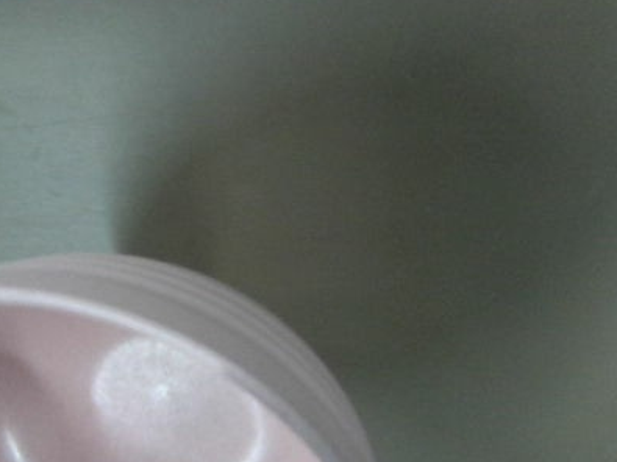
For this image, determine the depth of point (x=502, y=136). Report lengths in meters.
Roughly 0.174 meters.
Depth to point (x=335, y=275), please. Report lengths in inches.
Roughly 7.7 inches.
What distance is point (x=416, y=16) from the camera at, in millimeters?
Roughly 165 millimeters.
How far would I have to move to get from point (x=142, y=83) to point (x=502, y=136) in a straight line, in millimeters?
Roughly 89 millimeters.
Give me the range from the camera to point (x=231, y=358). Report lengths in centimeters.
Roughly 11.5 centimeters.
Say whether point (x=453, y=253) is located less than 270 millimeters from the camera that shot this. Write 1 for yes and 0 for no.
1
